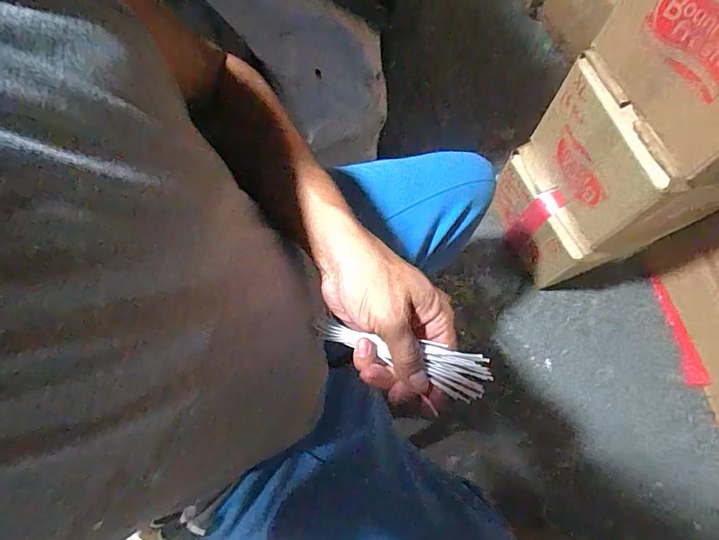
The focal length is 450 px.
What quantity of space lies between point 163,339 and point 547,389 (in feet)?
3.164

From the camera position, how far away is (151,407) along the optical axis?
238mm

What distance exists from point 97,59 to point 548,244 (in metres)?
0.883

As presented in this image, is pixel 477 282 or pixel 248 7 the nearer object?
pixel 248 7

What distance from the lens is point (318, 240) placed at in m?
0.356

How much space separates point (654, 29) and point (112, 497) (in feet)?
2.462

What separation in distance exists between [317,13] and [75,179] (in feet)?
1.719

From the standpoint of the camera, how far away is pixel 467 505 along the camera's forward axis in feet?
1.720

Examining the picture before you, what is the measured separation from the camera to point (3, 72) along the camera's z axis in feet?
0.590

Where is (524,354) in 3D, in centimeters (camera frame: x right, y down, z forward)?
(37.6, 19.3, 103.7)

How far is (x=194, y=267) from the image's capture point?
267mm

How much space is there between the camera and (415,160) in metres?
0.660

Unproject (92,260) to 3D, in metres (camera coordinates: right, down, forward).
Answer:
(-0.121, -0.004, 0.206)

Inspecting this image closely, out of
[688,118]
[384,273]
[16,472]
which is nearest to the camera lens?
[16,472]

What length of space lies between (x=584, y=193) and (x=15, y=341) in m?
0.834

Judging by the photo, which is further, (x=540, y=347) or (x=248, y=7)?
(x=540, y=347)

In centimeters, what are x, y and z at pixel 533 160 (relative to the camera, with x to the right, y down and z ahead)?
(34.9, -21.9, 91.1)

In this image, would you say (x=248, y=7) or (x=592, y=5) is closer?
(x=248, y=7)

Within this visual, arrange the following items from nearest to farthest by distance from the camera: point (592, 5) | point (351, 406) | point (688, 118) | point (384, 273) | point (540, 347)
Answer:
1. point (384, 273)
2. point (351, 406)
3. point (688, 118)
4. point (540, 347)
5. point (592, 5)

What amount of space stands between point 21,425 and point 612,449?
42.92 inches

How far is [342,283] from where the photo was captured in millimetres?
335

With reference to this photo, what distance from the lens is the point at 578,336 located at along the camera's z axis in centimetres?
104.7

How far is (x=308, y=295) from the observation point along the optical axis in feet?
1.349
